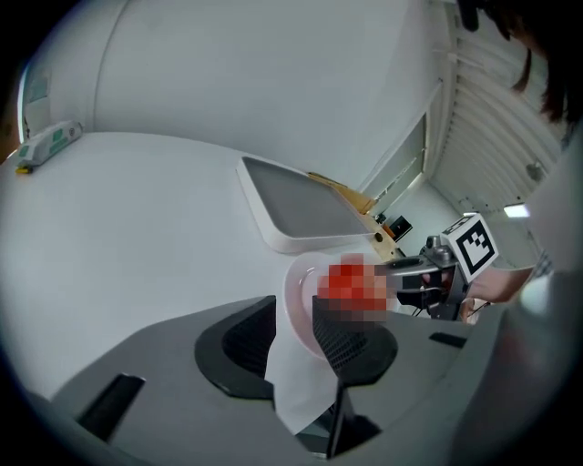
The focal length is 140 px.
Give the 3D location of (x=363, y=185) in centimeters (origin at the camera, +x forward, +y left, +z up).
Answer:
(144.2, -80.5, 55.4)

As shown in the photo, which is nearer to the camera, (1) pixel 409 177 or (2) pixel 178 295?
(2) pixel 178 295

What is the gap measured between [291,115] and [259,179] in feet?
1.594

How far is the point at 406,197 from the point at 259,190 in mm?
5447

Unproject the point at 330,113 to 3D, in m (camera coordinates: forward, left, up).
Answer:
(0.586, -0.198, 0.645)

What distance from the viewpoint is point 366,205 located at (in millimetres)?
1953

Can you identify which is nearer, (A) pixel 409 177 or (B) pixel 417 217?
(A) pixel 409 177

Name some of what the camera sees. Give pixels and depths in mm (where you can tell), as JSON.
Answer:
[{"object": "apple", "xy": [351, 281]}, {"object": "plate", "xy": [296, 305], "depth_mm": 152}]

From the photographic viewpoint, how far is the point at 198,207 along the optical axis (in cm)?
17.6

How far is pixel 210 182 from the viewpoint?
22.9cm

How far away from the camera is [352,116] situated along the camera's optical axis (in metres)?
0.653

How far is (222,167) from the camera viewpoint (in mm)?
285

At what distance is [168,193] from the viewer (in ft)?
0.538

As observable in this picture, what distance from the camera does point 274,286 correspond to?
157mm

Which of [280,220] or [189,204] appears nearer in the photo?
[189,204]

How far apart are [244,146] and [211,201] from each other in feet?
1.578

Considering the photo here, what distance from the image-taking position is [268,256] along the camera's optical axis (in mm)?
184

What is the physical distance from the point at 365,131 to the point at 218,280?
1214mm
